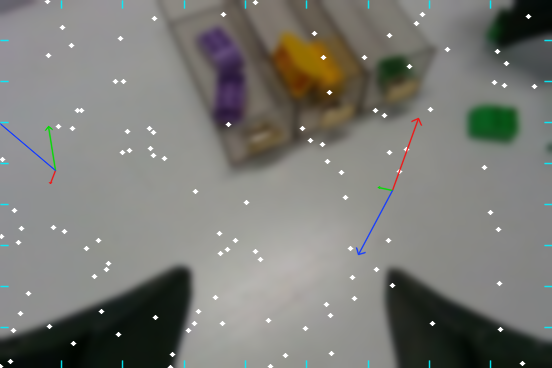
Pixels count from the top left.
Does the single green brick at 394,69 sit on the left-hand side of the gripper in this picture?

no

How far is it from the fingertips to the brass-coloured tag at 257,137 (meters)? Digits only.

0.253

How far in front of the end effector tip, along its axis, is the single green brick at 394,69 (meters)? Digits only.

0.290

